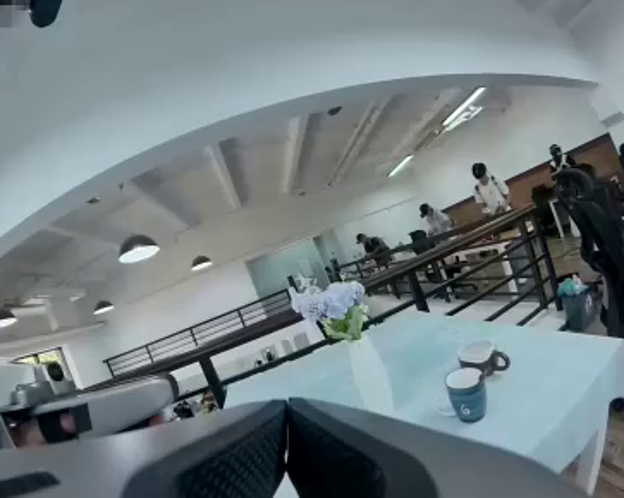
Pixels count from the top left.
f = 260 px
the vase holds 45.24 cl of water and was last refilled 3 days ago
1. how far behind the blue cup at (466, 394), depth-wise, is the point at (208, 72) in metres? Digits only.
1.01
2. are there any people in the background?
yes, there are a few
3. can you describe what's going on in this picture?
it's a tilted, wide-angle view of a big bright room, with a gripper in the foreground. a pale table holds a vase of flowers and two cups, next to a dark railing. behind the railing, a few people in dark caps are at work tables under the ceiling lights.
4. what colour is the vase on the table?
white
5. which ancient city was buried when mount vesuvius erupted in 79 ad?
pompeii was buried by the eruption, along with nearby herculaneum.
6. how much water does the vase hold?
45.24 cl
